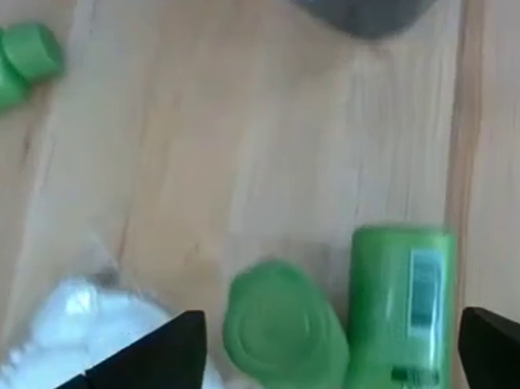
Describe the move, relative to the hand, that would put the fingertips at the upright green bottle. I need it in mm.
Answer:
Left by 13 mm, up by 4 mm and back by 4 mm.
